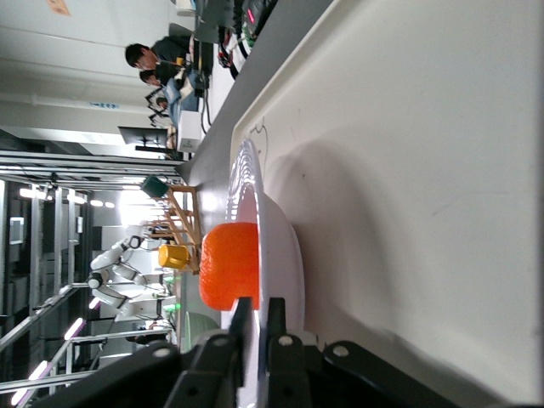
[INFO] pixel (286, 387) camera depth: 8.8 centimetres.
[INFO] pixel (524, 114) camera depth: 8.6 centimetres.
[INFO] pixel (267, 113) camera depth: 31.4 centimetres.
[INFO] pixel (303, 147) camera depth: 22.5 centimetres.
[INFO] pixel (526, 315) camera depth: 8.4 centimetres.
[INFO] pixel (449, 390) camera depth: 10.6 centimetres.
